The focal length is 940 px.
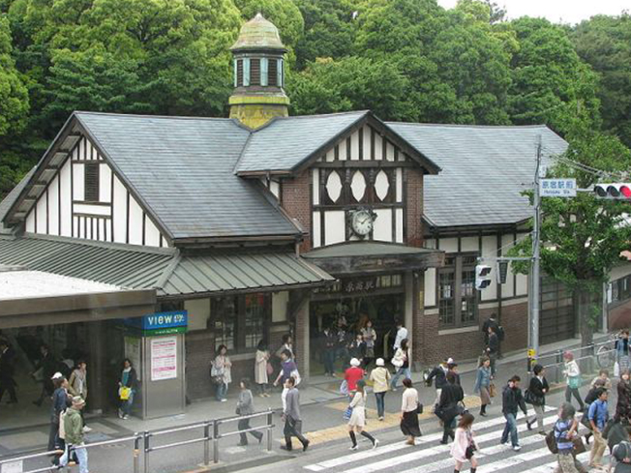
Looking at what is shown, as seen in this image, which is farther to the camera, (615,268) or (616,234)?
(615,268)

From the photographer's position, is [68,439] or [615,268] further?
[615,268]

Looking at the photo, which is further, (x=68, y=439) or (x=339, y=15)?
(x=339, y=15)

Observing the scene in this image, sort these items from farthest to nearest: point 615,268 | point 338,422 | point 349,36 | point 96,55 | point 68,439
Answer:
point 349,36
point 96,55
point 615,268
point 338,422
point 68,439

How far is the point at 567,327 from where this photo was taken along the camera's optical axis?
1385 inches

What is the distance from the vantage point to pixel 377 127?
27.8 m

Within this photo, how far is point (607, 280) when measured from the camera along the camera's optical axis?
93.0 ft

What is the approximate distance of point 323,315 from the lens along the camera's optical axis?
29016mm

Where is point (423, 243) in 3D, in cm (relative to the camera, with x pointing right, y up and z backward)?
(339, -21, -2959)

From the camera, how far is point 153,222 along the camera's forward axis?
80.9ft

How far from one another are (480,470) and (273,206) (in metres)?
10.7

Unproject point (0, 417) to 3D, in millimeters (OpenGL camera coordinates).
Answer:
(-7727, -4439, -23094)

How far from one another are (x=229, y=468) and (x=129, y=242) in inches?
360

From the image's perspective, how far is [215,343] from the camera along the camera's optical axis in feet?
82.2

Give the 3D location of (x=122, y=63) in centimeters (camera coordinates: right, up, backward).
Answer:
(-939, 843, -4581)

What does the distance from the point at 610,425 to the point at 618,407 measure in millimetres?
1962

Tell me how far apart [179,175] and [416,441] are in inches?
404

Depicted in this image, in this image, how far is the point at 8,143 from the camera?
44906 millimetres

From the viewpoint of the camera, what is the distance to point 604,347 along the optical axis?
3083 cm

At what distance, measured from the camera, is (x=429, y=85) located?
56.5 m

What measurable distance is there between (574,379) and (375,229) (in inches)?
313

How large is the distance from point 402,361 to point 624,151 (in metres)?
9.40

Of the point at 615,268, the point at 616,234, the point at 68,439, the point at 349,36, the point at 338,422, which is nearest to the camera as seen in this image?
the point at 68,439
